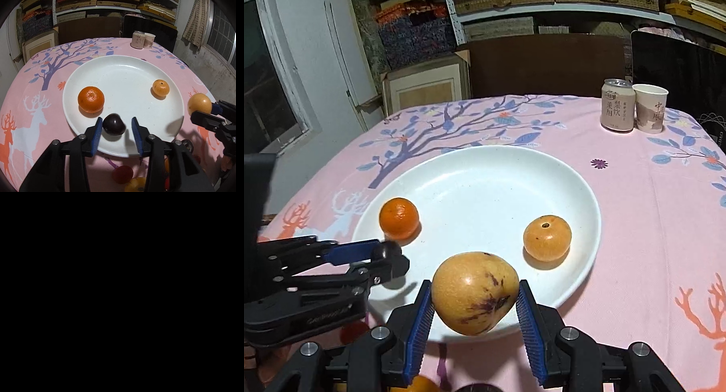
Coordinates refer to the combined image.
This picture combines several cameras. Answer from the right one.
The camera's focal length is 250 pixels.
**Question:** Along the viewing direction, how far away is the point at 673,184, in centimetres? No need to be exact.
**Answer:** about 27 cm

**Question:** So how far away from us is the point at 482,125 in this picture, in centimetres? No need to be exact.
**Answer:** about 49 cm

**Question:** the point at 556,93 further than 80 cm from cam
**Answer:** yes

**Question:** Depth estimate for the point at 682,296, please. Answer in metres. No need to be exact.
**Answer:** about 0.15 m

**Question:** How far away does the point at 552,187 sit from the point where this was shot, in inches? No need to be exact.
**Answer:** about 11 in

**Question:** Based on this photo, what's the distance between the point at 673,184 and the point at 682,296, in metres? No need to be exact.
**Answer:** about 0.17 m

